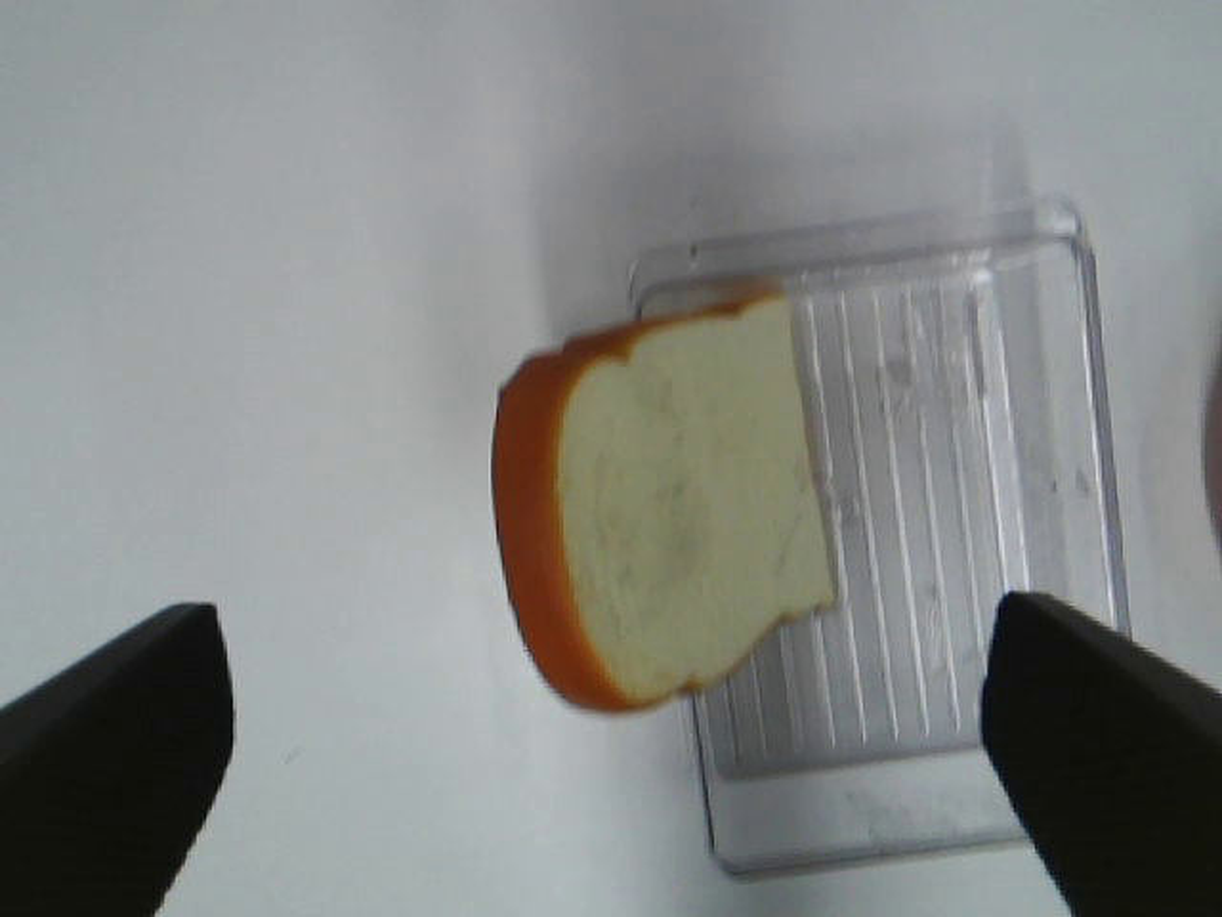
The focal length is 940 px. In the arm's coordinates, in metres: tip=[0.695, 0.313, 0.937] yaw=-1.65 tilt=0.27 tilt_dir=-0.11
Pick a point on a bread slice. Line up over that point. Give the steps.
Bread slice: at (659, 516)
Where the gripper would land: (596, 520)
Offset right in the picture ≈ 0.015 m
Offset up in the picture ≈ -0.004 m
Picture right, in the arm's axes = (cos(yaw), sin(yaw)) = (cos(-1.65), sin(-1.65)) = (-0.079, -0.997)
Picture up, in the arm's axes = (-sin(yaw), cos(yaw)) = (0.997, -0.079)
Move = offset right * picture right + offset up * picture up = 0.015 * (-0.079, -0.997) + (-0.004) * (0.997, -0.079) = (-0.005, -0.015) m
New position = tip + move = (0.695, 0.313) + (-0.005, -0.015) = (0.690, 0.298) m
Length of the move = sqrt((-0.005)^2 + (-0.015)^2) = 0.016 m
Lined up already (within 0.02 m)? 0.016 < 0.02, so yes
